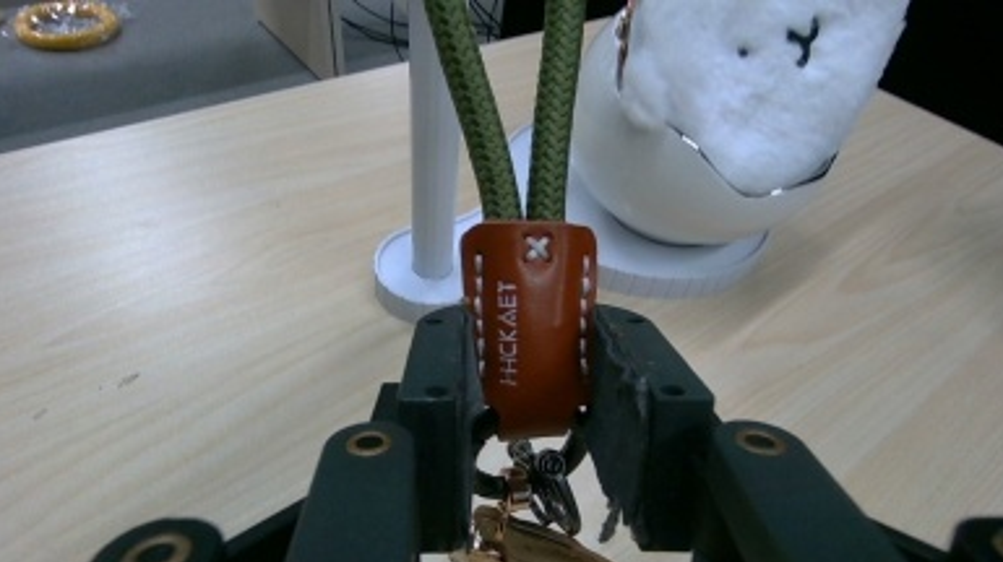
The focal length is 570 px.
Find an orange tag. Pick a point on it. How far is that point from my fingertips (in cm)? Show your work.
Where the fingertips would meet: pixel (535, 344), depth ≈ 11.2 cm
Orange tag: pixel (527, 258), depth ≈ 8.7 cm
Forward = object depth − fingertip depth = 8.7 − 11.2 = -2.5 cm
Right of the fingertips ≈ -0.4 cm
Down from the fingertips ≈ -1.5 cm
Total distance = √(forward² + right² + down²) = √((-2.5)² + (-0.4)² + (-1.5)²) = 2.9 cm
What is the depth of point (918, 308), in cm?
31.3
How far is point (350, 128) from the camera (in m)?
0.376
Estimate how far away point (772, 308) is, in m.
0.300
